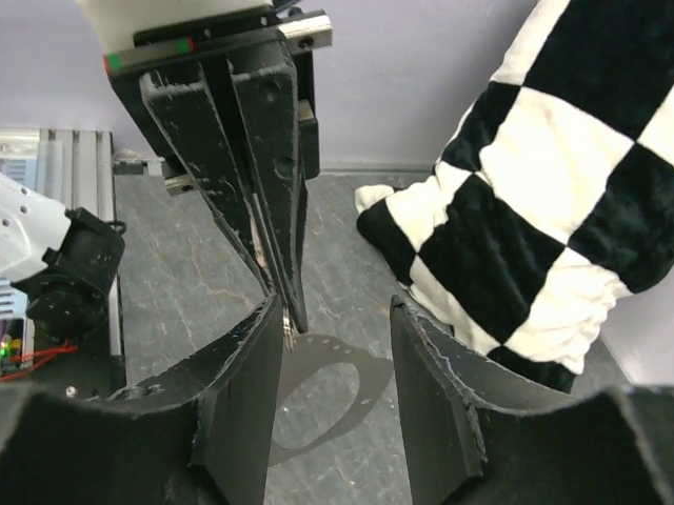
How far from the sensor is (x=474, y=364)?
9.0 centimetres

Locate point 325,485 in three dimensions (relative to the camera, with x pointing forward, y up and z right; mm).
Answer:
(475, -245, -11)

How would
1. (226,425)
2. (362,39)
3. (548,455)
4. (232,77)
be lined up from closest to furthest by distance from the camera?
1. (548,455)
2. (226,425)
3. (232,77)
4. (362,39)

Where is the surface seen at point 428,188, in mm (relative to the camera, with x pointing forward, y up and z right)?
(631, 88, 127)

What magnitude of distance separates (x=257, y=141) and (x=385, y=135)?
718 mm

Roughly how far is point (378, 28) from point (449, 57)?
0.484 feet

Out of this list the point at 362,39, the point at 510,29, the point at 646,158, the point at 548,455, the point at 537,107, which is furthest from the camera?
the point at 510,29

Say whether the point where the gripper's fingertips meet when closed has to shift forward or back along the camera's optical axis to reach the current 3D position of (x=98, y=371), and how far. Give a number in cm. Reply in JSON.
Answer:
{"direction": "forward", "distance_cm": 31.4}

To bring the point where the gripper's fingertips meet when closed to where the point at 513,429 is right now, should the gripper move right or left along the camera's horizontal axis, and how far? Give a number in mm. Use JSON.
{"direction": "right", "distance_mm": 17}

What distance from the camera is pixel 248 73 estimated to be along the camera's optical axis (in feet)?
0.49

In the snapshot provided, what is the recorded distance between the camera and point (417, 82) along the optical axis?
30.43 inches

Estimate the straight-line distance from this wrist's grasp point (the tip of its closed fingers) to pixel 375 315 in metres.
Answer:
0.48

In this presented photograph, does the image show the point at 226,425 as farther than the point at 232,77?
No

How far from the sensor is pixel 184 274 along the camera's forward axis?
575 mm

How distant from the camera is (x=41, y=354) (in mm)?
452

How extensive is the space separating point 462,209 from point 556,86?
0.605ft

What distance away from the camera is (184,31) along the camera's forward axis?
152 mm

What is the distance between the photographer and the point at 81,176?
24.15 inches

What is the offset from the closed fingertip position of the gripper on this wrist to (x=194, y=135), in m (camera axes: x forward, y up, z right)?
(0.011, 0.058, -0.050)

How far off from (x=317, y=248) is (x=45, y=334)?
0.35m

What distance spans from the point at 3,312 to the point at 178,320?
0.579 feet

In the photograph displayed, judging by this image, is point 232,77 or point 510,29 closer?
point 232,77

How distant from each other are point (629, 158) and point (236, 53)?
51.5cm

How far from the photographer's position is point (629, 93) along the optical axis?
0.50 meters

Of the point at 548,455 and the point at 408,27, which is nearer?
the point at 548,455

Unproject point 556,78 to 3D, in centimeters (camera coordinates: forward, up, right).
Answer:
(54.7, 21.2, 26.7)

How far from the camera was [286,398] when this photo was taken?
1.705 feet
